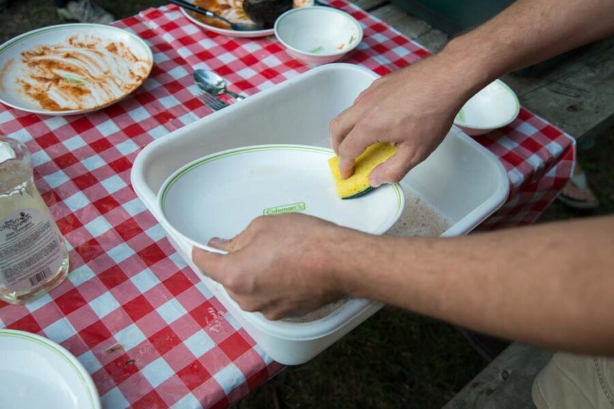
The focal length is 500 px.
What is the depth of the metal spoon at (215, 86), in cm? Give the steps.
Opposite edges: (194, 69), (241, 100)
True size parallel to the image plane ~ 12.4 cm
Size in the image = sqrt((241 - 194)**2 + (100 - 69)**2) = 56 px
Distance from the camera = focal length * true size / size in the image = 500 * 12.4 / 56 = 110.7 cm
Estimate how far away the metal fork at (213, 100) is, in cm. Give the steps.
Opposite edges: (199, 94), (223, 108)
True size parallel to the image plane ~ 5.9 cm
Size in the image = sqrt((223 - 199)**2 + (108 - 94)**2) = 28 px
Distance from the camera = focal length * true size / size in the image = 500 * 5.9 / 28 = 105.4 cm
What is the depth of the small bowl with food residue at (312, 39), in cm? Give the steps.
Opposite edges: (274, 33), (363, 33)
True size parallel to the image plane ~ 22.3 cm
Size in the image = 363 - 274 = 89 px
Distance from the camera = focal length * true size / size in the image = 500 * 22.3 / 89 = 125.3 cm
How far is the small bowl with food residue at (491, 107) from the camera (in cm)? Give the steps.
Opposite edges: (462, 130), (514, 92)
True size parallel to the image plane ~ 14.3 cm
Size in the image = sqrt((514 - 462)**2 + (130 - 92)**2) = 64 px
Distance from the camera = focal length * true size / size in the image = 500 * 14.3 / 64 = 111.7 cm
